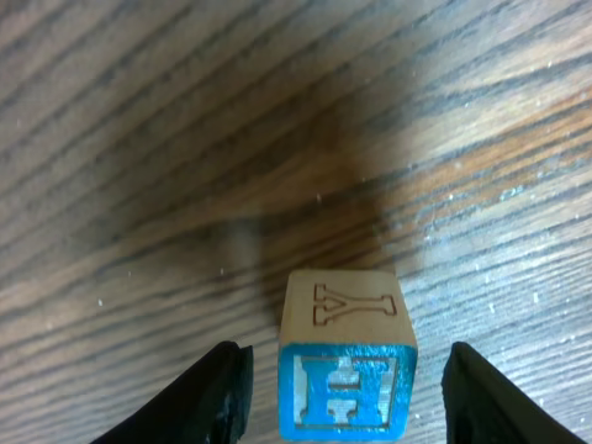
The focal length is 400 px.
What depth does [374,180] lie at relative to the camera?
0.101m

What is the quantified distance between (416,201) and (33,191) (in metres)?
0.098

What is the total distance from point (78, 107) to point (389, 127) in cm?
7.4

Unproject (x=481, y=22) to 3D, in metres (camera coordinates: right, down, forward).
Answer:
(0.041, -0.044, 0.084)

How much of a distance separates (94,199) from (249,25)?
0.059 m

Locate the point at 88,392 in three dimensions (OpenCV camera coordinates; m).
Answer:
(-0.067, 0.056, 0.137)

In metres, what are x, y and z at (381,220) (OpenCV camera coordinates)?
(0.023, 0.000, 0.105)

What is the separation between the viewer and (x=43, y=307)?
0.124m

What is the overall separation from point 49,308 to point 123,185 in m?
0.048

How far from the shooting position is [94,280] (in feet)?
0.389

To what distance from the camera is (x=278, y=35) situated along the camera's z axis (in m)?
0.089

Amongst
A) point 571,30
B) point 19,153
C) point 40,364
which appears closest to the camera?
point 571,30

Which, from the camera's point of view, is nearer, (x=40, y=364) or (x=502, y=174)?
(x=502, y=174)

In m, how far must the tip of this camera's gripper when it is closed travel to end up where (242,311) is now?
0.035

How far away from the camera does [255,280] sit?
11.5 centimetres

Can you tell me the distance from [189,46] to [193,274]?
0.194 feet

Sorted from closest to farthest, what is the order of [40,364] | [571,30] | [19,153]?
[571,30] < [19,153] < [40,364]

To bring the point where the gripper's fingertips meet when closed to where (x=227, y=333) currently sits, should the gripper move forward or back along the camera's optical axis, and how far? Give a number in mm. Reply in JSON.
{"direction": "forward", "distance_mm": 29}

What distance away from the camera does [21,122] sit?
0.334ft

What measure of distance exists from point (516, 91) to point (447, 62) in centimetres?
1.8

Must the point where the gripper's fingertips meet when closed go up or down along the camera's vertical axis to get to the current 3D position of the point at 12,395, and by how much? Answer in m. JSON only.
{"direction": "down", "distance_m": 0.023}

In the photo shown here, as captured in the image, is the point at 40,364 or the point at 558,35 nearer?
the point at 558,35

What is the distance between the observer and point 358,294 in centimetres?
10.1

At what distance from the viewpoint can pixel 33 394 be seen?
0.453ft

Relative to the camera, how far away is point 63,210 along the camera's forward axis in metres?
0.110

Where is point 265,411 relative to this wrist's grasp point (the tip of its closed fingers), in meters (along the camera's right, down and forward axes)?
(-0.018, 0.030, 0.041)
